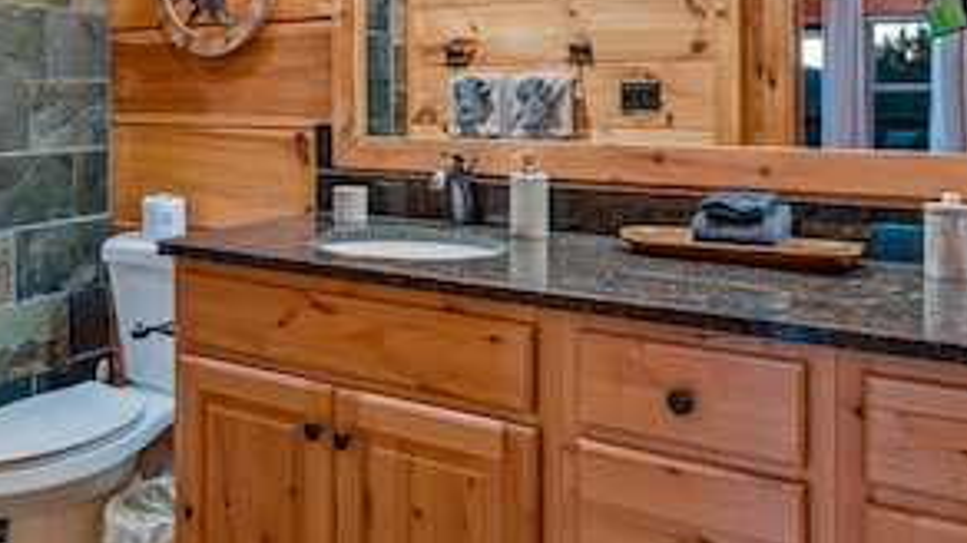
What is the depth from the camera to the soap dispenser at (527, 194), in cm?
192.4
